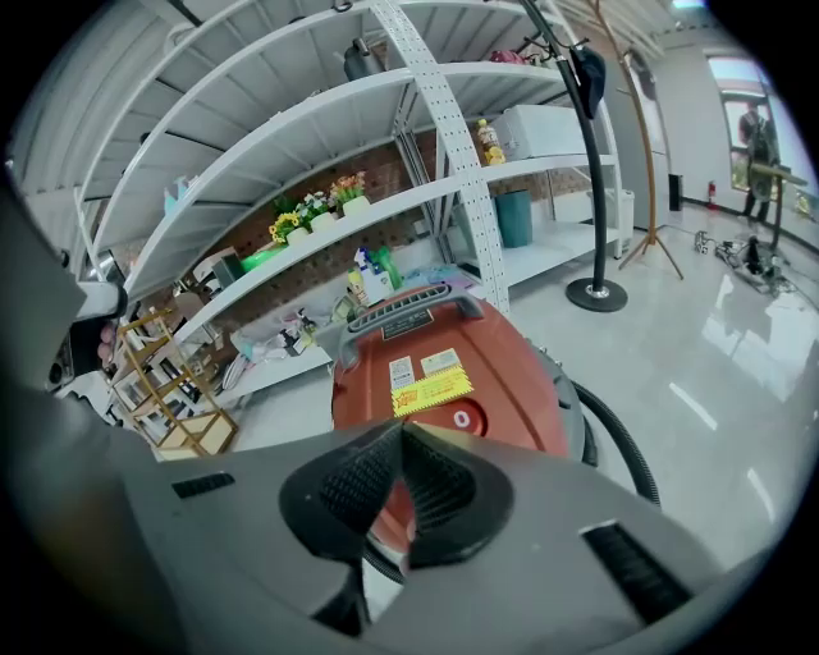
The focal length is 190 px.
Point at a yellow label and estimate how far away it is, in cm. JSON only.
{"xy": [433, 392], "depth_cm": 14.1}
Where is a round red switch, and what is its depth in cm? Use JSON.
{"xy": [463, 420], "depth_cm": 11.6}
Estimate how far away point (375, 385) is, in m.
0.16
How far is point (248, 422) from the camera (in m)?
0.88
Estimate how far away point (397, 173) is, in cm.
101.3
